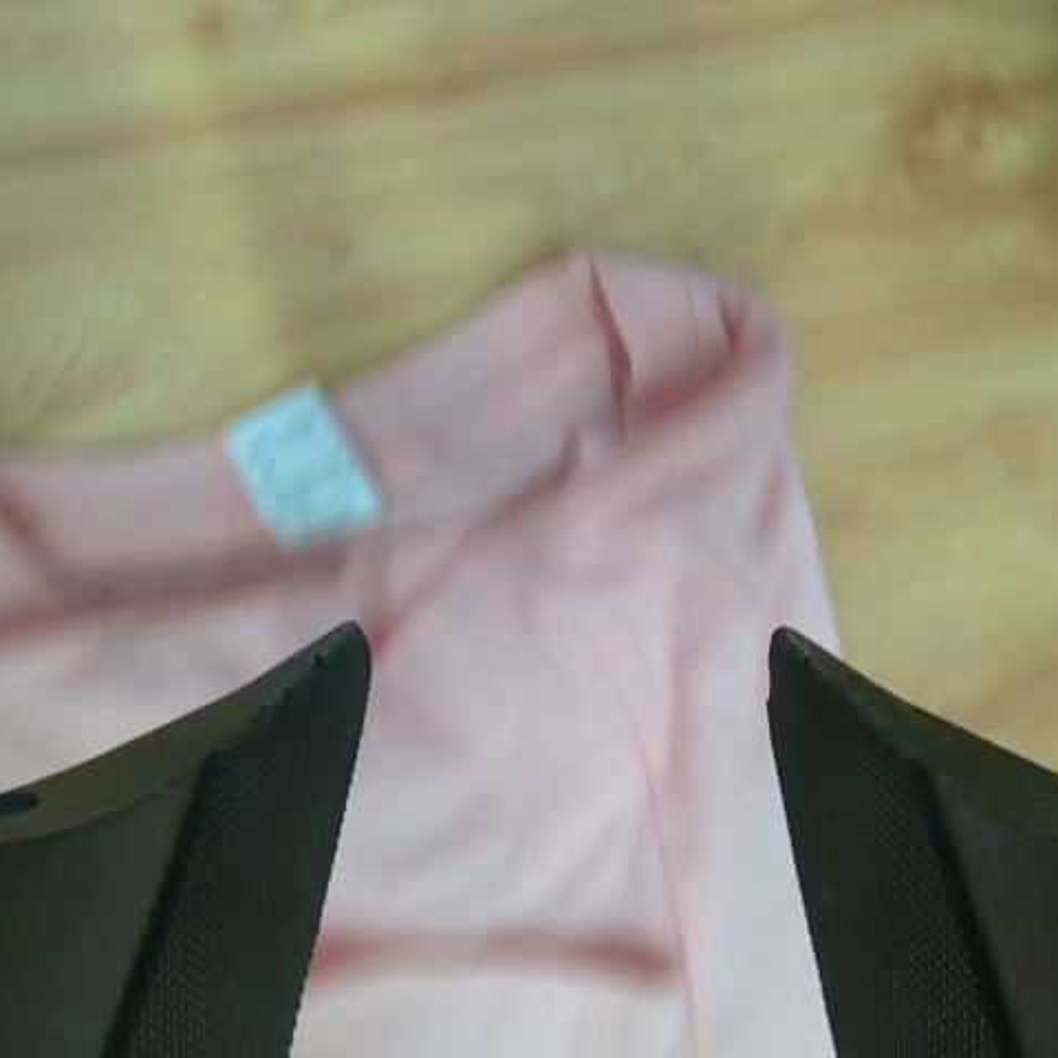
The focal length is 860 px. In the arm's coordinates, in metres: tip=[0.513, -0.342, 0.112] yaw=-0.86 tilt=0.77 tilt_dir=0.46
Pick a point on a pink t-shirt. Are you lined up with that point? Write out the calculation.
Pink t-shirt: pixel (554, 519)
Where the gripper would land if lowered vertically: (495, 576)
Offset right in the picture ≈ 0.015 m
Offset up in the picture ≈ 0.015 m
Picture right, in the arm's axes = (cos(yaw), sin(yaw)) = (cos(-0.86), sin(-0.86)) = (0.652, -0.758)
Picture up, in the arm's axes = (-sin(yaw), cos(yaw)) = (0.758, 0.652)
Move = offset right × picture right + offset up × picture up = 0.015 × (0.652, -0.758) + 0.015 × (0.758, 0.652) = (0.021, -0.002) m
Target = tip + move = (0.513, -0.342) + (0.021, -0.002) = (0.534, -0.344) m
Distance to move = √(0.021² + (-0.002)²) = 0.021 m
Lined up (within 0.02 m)? 0.021 ≥ 0.02, so no
